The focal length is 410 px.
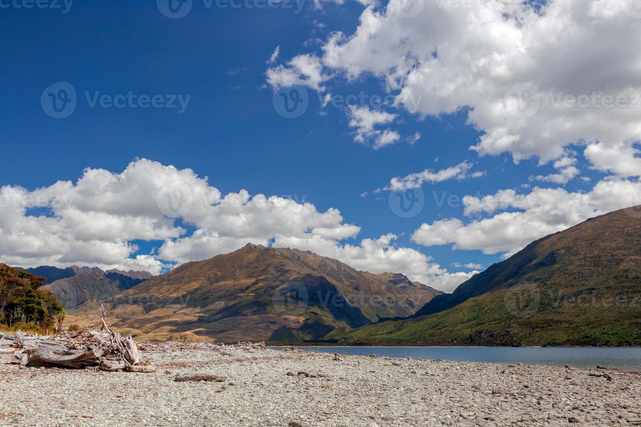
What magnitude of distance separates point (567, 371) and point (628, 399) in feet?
80.7

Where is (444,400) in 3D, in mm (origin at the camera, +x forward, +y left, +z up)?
(25250, -7645, -11474)

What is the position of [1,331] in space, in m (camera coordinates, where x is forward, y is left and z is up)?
(53.94, 41.90, -15.47)

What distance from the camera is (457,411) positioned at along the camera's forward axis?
21641 mm

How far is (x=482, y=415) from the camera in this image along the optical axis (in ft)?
68.5

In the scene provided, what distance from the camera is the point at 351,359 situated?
2274 inches

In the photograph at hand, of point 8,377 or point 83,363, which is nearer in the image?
point 8,377

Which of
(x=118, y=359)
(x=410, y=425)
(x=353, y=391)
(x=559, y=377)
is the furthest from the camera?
(x=559, y=377)

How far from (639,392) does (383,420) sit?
26352mm

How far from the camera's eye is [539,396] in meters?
28.0

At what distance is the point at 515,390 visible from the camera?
100 ft

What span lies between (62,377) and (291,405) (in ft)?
55.0

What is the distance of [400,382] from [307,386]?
9027mm

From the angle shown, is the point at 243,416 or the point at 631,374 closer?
the point at 243,416

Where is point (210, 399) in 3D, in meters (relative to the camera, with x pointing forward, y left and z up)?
(22.25, 5.93, -10.09)

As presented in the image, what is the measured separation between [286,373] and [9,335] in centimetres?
3606

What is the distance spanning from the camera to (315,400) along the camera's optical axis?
2336 centimetres

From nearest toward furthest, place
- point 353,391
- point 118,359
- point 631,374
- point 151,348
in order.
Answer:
point 353,391
point 118,359
point 631,374
point 151,348

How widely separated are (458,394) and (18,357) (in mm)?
34806

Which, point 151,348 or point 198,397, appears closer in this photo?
point 198,397

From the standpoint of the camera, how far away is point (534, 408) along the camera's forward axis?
77.9ft

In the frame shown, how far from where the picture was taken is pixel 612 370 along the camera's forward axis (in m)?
56.6

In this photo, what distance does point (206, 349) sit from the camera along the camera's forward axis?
220 ft
